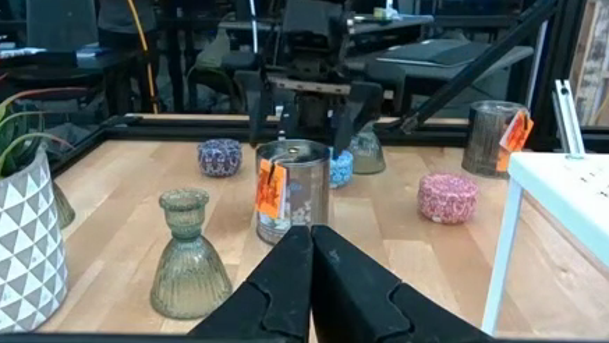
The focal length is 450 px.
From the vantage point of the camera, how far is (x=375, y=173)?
659 mm

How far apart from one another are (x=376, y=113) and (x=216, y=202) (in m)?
0.224

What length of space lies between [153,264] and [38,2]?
3198 mm

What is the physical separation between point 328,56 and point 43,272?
322mm

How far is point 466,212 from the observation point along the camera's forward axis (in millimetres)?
515

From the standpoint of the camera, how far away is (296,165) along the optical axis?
411 mm

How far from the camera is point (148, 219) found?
1.671ft

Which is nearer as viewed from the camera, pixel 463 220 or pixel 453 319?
pixel 453 319

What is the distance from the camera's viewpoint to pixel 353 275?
0.078 m

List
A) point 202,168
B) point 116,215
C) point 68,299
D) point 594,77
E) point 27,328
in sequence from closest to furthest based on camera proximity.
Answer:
point 27,328 < point 68,299 < point 116,215 < point 202,168 < point 594,77

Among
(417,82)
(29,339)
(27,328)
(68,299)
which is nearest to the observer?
(29,339)

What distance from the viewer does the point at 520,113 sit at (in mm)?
633

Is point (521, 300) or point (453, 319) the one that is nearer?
point (453, 319)

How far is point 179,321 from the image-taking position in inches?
14.03

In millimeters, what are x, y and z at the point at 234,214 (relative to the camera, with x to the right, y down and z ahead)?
(-83, 50, 529)

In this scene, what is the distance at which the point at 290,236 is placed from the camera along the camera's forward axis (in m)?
0.098

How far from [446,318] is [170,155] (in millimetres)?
691

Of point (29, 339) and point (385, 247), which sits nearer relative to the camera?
point (29, 339)

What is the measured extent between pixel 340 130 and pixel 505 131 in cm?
29.5

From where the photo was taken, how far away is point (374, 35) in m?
1.406

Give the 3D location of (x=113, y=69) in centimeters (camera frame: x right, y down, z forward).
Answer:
(-95.5, -51.1, 216.6)

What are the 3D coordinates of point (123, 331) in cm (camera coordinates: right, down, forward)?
(-14.2, 12.5, 34.2)

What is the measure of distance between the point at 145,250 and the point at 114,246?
3.6 centimetres
